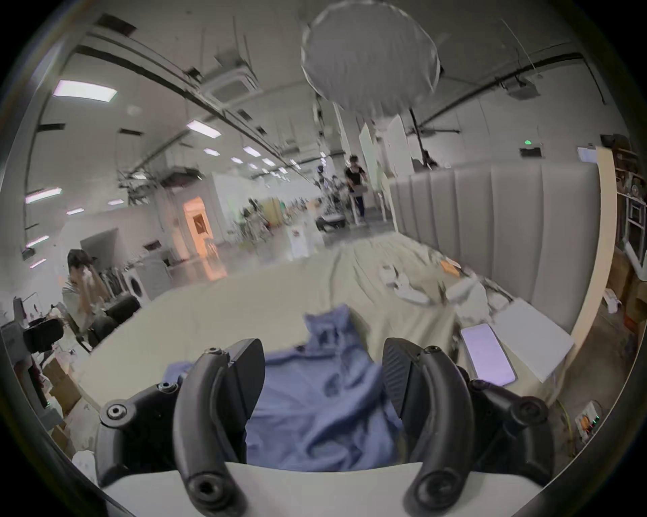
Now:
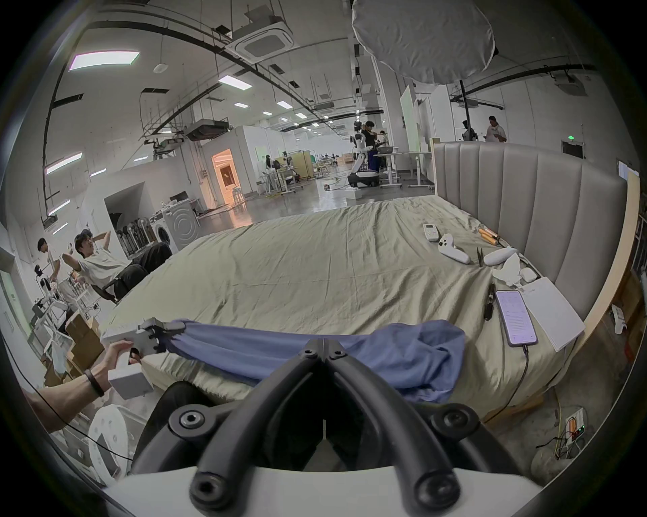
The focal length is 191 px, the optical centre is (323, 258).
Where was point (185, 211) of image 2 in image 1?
[156, 262]
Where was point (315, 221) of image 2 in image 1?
[275, 274]
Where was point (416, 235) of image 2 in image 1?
[372, 279]
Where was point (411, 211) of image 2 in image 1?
[369, 253]
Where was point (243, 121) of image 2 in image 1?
[214, 168]
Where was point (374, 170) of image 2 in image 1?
[339, 212]
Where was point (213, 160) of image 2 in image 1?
[185, 209]
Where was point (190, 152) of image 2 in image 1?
[162, 200]
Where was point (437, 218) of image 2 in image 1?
[396, 257]
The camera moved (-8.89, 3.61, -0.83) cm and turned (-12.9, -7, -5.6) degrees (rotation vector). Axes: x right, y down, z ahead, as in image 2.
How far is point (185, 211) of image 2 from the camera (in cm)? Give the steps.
Same point in image 1: (156, 262)
Lens distortion: too large to triangulate
Estimated depth ~ 241.3 cm
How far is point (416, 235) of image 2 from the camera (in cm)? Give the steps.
Same point in image 1: (372, 279)
Lens distortion: too large to triangulate
Estimated depth ~ 67.3 cm
